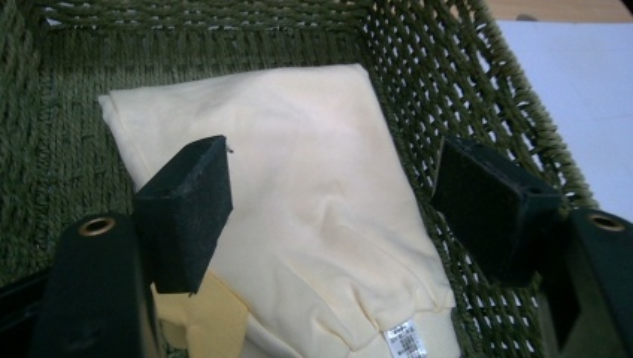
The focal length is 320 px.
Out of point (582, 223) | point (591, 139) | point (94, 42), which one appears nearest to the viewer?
point (582, 223)

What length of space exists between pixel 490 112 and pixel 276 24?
0.185 metres

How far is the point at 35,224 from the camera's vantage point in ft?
0.582

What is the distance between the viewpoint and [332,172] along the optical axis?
0.203 meters

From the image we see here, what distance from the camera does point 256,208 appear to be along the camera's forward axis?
0.170 meters

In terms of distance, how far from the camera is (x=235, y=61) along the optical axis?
0.260 meters

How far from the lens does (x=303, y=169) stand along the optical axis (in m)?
0.195

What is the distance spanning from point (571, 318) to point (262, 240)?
0.126 m

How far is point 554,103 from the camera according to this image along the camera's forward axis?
1.169 ft

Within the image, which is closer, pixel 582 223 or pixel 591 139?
pixel 582 223

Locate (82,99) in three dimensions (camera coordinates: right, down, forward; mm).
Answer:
(-157, -54, 217)

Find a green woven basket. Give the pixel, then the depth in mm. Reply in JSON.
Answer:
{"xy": [462, 90], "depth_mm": 201}

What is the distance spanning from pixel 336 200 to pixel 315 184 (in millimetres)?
17

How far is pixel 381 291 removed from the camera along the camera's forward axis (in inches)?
6.85

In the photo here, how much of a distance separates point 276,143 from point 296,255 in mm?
65

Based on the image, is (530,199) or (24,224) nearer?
(530,199)

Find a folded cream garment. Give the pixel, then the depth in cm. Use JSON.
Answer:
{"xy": [299, 202], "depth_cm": 18.9}

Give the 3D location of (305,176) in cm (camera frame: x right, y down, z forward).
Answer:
(-0.6, -0.1, 19.4)

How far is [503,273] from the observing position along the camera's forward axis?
0.265ft
